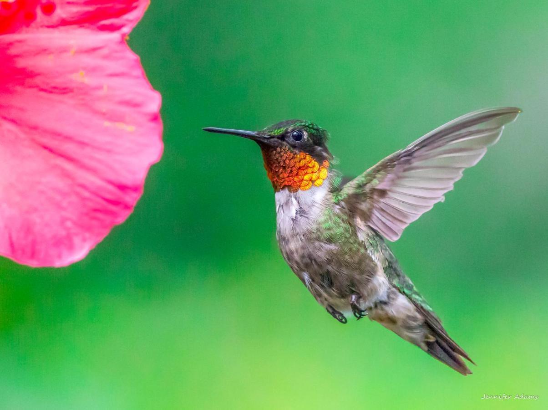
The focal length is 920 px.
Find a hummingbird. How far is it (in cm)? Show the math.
Location: (367, 218)
Opposite edges: (324, 129), (455, 370)
Apparent span = √((455 - 324)² + (370 - 129)²) = 274 px
Actual span ≈ 6.9 cm
Depth = focal length × actual span / apparent span = 920 × 6.9 / 274 = 23.2 cm
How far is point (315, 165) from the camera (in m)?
0.228
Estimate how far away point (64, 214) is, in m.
0.159
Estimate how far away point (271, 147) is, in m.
0.213
